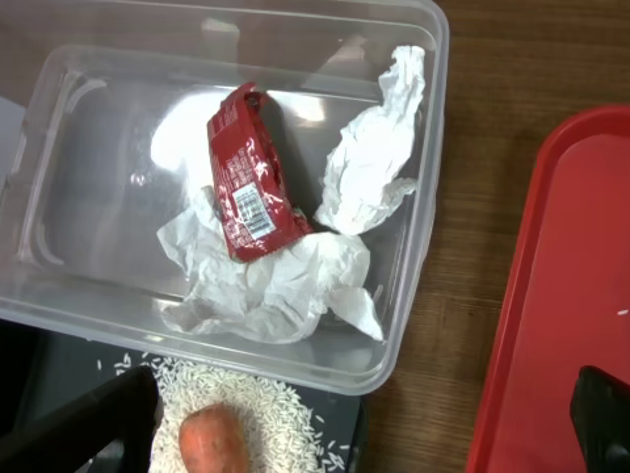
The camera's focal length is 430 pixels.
### if the hand moves 30 centimetres straight ahead, does it still fall short of the red wrapper at (265, 225)
no

### If the jaws kept going straight ahead, would they pass within 5 centimetres of the red wrapper at (265, 225)?
no

### how far the white napkin at (361, 191) from gripper fingers
Roughly is fine. Don't use digits.
seventeen centimetres

